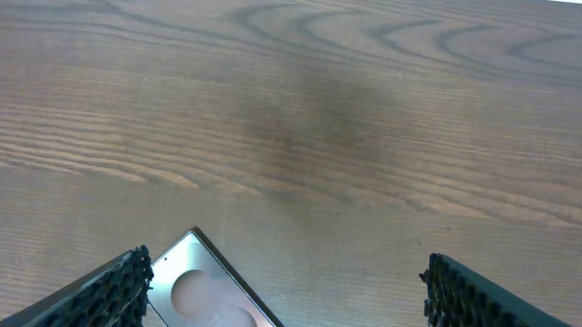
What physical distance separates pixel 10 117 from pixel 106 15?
0.594ft

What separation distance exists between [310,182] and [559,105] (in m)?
0.356

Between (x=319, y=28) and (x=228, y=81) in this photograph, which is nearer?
(x=228, y=81)

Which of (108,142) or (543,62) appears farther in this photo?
(543,62)

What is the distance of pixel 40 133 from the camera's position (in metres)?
0.372

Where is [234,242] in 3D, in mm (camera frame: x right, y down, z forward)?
(-61, 86, 337)

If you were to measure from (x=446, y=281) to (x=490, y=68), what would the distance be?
443 millimetres

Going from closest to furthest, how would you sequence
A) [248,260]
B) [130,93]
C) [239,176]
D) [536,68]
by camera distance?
[248,260] → [239,176] → [130,93] → [536,68]

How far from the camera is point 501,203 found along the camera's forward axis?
1.175 feet

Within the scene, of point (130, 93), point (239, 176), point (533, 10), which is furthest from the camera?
point (533, 10)

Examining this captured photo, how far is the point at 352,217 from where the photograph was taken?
0.349 m

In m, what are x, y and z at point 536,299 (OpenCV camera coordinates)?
(0.264, 0.146, 0.324)

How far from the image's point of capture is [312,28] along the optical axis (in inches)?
17.14

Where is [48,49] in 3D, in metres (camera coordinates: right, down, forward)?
(-0.323, -0.152, 0.412)

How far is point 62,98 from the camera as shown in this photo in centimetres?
38.9

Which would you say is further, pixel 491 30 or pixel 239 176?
pixel 491 30

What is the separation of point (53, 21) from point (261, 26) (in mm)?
287

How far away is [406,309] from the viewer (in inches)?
12.54

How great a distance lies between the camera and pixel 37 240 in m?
0.332

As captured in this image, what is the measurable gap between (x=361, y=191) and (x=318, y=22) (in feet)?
0.825

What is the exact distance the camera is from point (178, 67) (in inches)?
16.05

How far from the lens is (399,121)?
39.0 cm

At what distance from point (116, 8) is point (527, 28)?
600 millimetres
